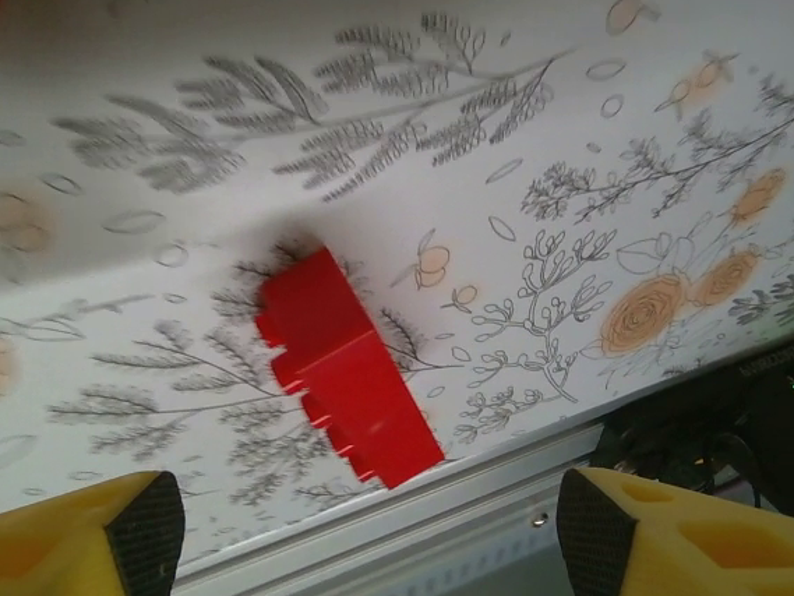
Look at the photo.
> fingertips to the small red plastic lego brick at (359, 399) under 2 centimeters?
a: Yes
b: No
b
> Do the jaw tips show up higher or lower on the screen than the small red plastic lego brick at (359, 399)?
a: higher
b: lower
b
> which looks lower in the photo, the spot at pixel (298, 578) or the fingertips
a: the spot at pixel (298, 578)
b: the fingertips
a
